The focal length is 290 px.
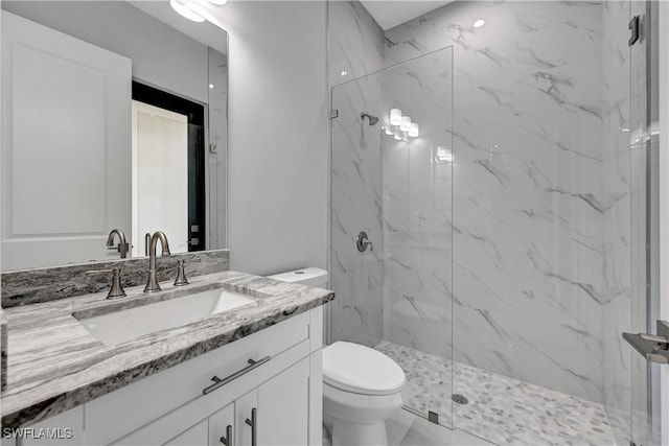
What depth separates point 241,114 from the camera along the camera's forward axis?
141cm

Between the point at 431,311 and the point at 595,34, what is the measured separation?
6.52 feet

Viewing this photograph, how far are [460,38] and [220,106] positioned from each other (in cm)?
191

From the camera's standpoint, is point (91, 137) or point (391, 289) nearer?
point (91, 137)

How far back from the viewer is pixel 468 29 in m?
2.13

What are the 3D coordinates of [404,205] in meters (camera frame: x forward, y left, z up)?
(1.88, -0.46, 0.12)

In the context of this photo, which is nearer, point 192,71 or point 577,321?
point 192,71

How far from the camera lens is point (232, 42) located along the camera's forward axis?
137 centimetres

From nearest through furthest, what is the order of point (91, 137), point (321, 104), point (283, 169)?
point (91, 137), point (283, 169), point (321, 104)

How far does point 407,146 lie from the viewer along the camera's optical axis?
1.86m

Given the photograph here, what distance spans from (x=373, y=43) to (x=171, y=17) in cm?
173

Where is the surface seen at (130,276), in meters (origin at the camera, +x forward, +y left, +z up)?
(1.01, 0.72, -0.19)

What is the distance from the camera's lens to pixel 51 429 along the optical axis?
1.42 feet

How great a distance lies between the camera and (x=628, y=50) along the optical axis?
958 millimetres

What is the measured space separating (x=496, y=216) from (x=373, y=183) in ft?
2.97

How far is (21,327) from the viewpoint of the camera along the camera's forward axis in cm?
66

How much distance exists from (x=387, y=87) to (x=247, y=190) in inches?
45.9

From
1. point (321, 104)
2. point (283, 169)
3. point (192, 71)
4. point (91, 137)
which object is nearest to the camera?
point (91, 137)

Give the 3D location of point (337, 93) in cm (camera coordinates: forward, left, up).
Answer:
(200, -2, 91)

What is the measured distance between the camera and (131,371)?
19.8 inches

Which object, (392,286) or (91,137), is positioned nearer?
(91,137)

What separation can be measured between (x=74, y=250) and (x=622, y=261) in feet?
7.17

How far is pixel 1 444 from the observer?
40cm
